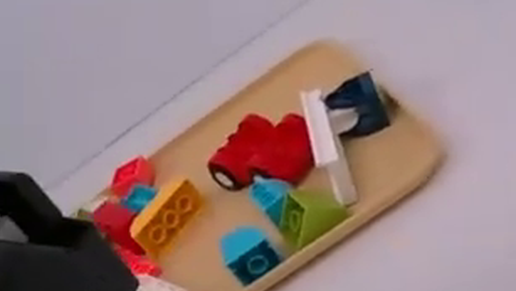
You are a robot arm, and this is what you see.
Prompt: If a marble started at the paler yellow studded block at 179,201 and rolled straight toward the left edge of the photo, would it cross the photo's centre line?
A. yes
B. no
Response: B

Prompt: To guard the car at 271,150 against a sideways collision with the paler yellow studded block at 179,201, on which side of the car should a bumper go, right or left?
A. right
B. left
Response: B

